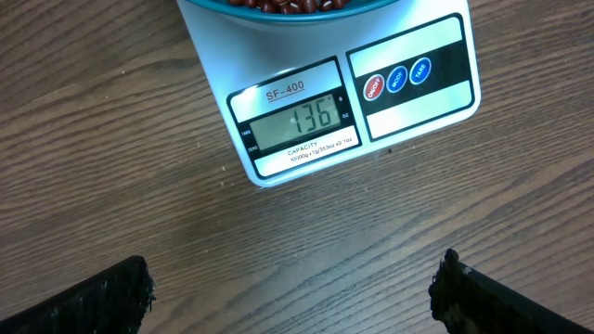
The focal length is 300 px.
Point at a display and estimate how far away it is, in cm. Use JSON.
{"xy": [308, 119], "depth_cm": 18.1}
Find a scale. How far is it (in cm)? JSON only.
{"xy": [332, 88], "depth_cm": 17.7}
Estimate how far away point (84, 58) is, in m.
0.188
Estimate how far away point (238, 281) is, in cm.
21.9
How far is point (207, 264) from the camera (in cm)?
21.6
